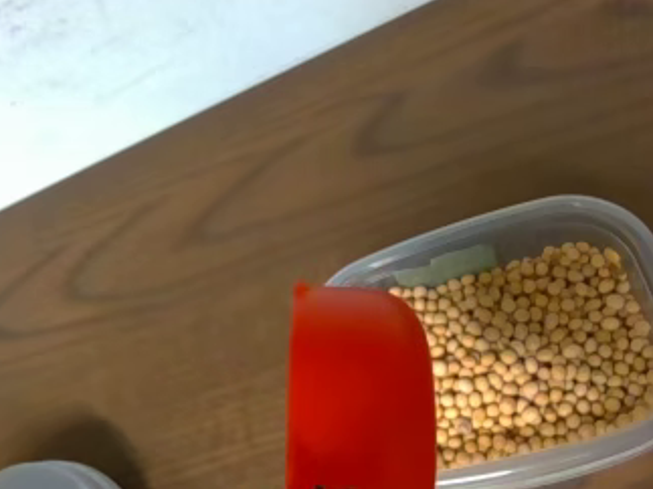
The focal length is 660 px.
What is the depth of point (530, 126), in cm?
39.2
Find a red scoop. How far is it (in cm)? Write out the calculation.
Location: (358, 348)
Edge pixels: (290, 421), (433, 426)
Size in the image = sqrt((433 - 290)^2 + (426 - 421)^2) = 143 px
Actual size: about 2.5 cm
Depth = focal length * actual size / size in the image = 660 * 2.5 / 143 = 11.5 cm
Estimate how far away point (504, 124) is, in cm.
40.0
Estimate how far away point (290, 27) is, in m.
0.46
